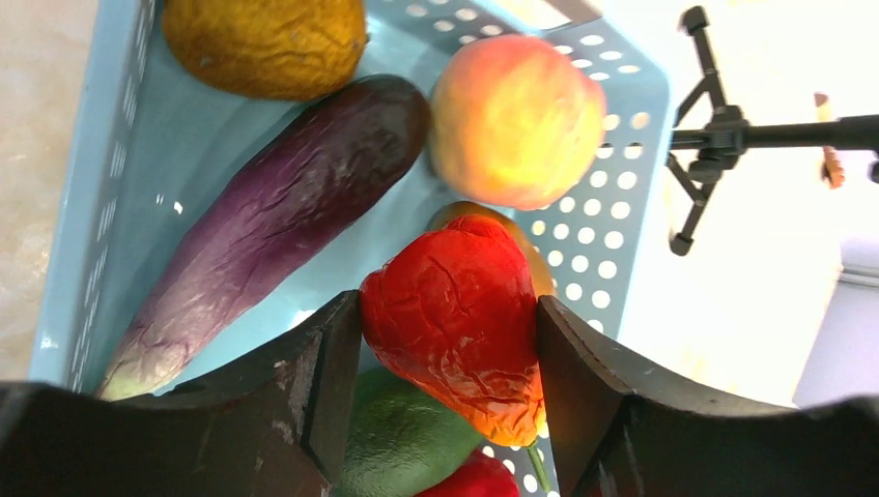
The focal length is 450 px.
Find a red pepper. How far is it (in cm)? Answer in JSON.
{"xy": [447, 299], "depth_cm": 12.2}
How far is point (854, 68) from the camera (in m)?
0.529
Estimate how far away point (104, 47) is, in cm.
9.0
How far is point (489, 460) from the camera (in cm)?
22.9
